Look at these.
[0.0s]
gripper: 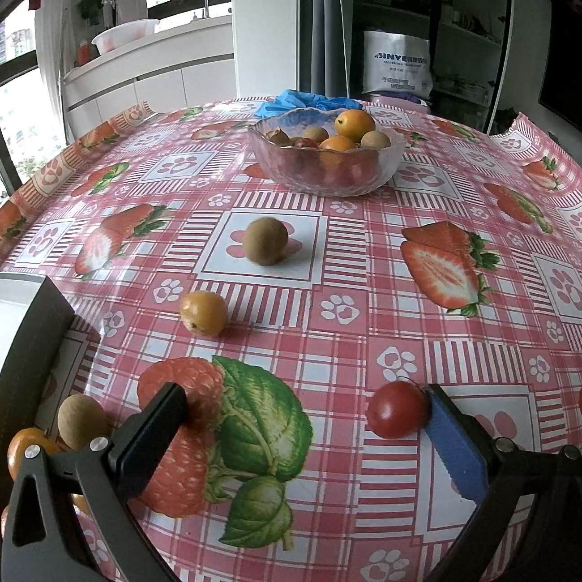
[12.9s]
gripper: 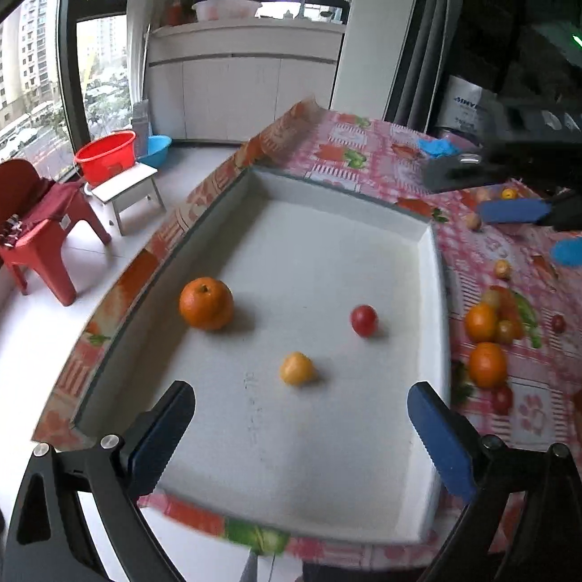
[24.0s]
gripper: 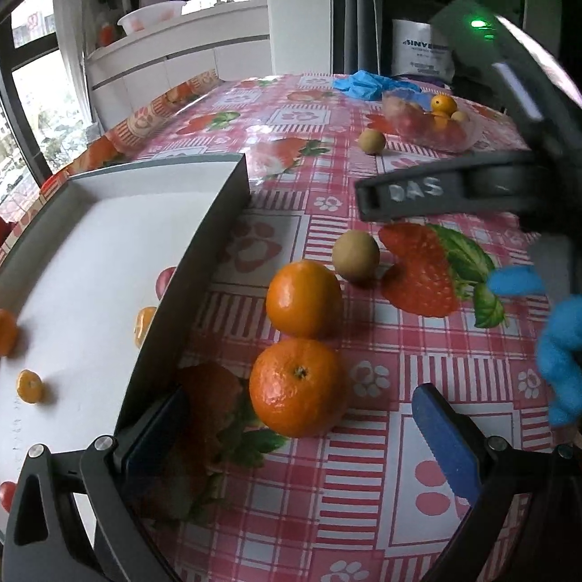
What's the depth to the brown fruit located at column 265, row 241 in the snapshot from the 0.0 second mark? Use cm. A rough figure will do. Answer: ~15 cm
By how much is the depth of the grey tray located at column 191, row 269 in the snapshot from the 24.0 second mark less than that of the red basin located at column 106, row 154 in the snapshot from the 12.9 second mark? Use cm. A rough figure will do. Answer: 77 cm
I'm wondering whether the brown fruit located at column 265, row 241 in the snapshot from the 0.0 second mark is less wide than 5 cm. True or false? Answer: True
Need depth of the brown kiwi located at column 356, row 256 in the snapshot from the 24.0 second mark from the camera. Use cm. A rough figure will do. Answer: ~14 cm
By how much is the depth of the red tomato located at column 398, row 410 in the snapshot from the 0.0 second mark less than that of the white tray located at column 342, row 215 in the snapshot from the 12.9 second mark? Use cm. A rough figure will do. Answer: 20 cm
